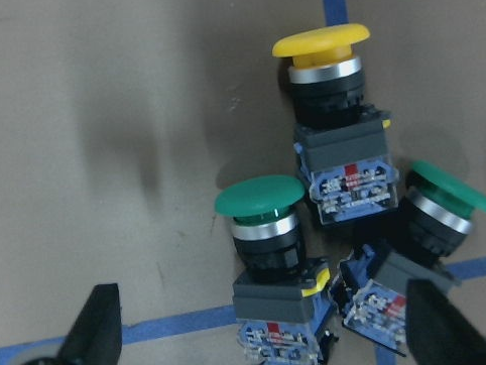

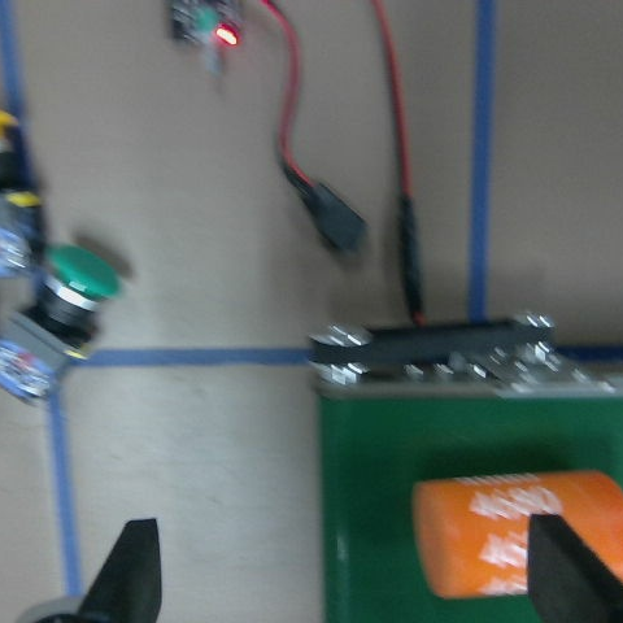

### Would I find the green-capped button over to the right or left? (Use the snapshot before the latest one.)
right

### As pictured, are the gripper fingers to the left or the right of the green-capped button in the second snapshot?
right

